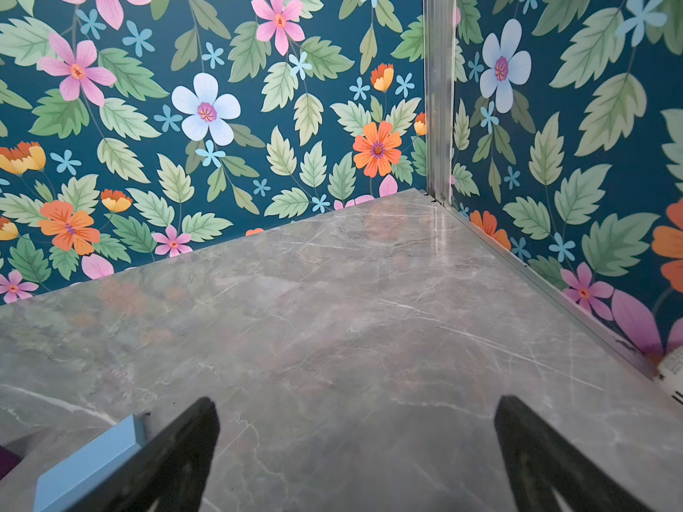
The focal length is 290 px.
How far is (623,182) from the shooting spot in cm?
24.6

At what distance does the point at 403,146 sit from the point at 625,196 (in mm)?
317

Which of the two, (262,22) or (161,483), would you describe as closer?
(161,483)

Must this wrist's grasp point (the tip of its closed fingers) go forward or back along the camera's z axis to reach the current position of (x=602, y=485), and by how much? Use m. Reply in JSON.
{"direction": "back", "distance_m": 0.034}

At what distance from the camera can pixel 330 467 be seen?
193 millimetres

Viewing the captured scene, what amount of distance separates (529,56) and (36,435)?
577 millimetres

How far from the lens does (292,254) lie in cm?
41.5

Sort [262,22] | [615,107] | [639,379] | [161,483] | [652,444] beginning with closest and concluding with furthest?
[161,483] < [652,444] < [639,379] < [615,107] < [262,22]

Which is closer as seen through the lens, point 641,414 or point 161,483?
point 161,483

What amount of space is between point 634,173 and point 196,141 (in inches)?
19.66

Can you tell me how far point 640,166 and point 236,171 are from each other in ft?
1.53

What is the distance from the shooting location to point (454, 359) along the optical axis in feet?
0.79

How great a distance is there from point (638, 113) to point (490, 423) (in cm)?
25.0

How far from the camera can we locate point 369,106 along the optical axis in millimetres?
457

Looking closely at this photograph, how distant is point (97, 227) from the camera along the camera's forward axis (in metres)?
0.44

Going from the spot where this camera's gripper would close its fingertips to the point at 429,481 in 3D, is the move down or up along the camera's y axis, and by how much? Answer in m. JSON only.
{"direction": "down", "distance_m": 0.079}

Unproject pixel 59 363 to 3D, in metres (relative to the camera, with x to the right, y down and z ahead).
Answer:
(-0.309, 0.110, 0.315)

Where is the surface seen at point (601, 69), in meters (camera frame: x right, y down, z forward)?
(0.219, -0.147, 0.240)

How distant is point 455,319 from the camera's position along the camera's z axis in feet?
0.90

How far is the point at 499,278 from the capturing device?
0.31 m

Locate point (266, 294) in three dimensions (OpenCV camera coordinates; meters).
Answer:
(-0.091, 0.043, 0.350)

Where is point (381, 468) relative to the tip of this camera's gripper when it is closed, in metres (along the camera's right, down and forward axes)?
(0.021, 0.079, 0.093)

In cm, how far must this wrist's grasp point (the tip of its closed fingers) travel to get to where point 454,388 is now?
15.7

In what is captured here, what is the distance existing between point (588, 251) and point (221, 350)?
37.9cm

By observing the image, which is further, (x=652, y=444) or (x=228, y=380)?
(x=228, y=380)

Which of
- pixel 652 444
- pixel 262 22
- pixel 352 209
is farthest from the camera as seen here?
pixel 352 209

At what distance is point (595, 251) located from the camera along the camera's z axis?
0.28m
